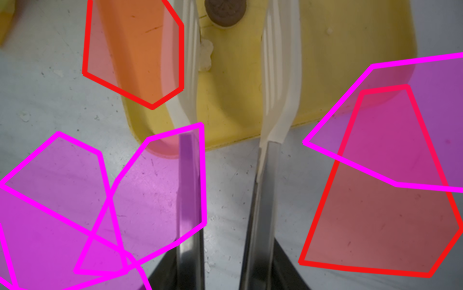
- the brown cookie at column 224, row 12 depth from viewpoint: 123 mm
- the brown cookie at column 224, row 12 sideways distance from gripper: Left by 2 mm
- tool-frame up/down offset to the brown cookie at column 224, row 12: Up by 117 mm
